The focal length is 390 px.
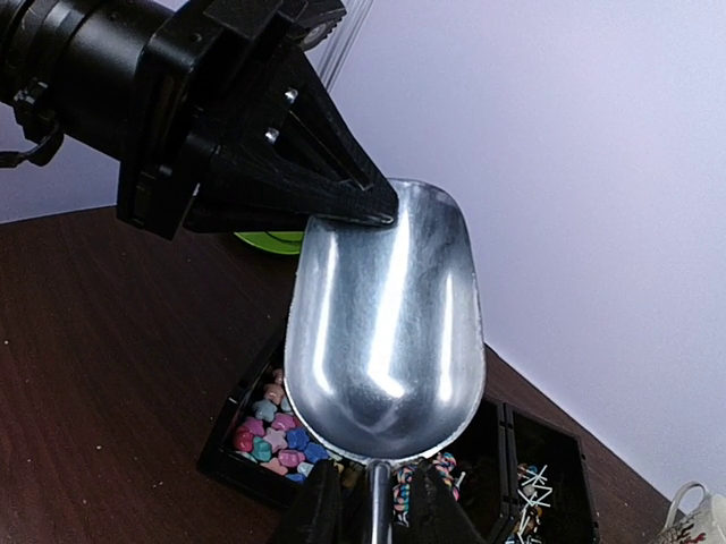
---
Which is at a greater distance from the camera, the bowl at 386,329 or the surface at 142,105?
the bowl at 386,329
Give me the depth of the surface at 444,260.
0.125 m
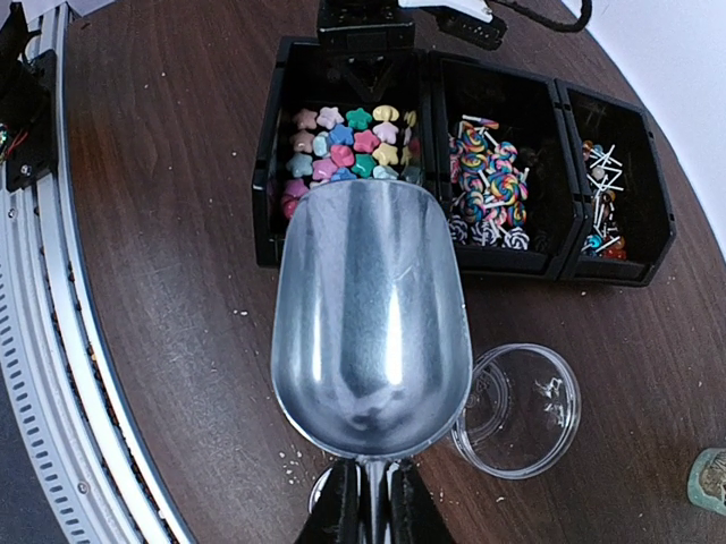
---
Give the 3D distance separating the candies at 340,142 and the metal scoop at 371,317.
0.257 m
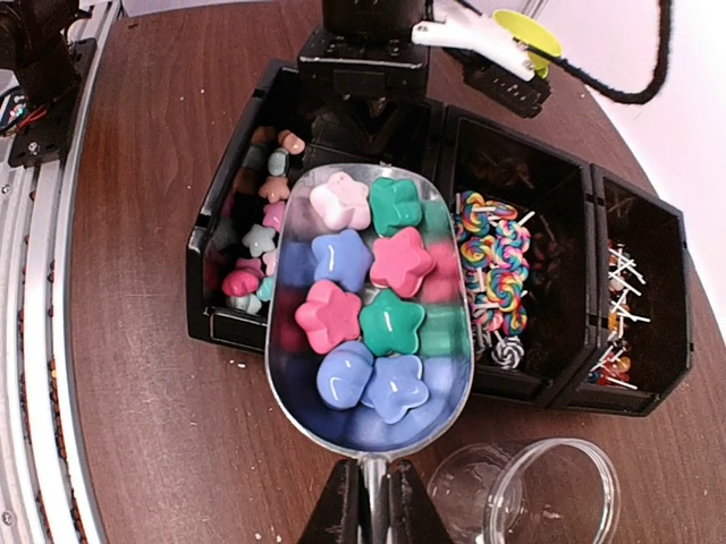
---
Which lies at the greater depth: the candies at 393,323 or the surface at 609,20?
the surface at 609,20
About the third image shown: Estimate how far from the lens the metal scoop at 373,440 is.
0.091 m
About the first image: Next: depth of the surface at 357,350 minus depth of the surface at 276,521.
-0.144 m
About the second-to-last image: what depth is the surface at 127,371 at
0.266 m
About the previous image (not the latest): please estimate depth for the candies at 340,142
0.320 m
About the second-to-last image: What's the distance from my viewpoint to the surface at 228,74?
0.340 m
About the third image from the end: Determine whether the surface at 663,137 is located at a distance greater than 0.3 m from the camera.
yes
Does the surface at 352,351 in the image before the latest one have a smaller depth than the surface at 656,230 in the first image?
yes
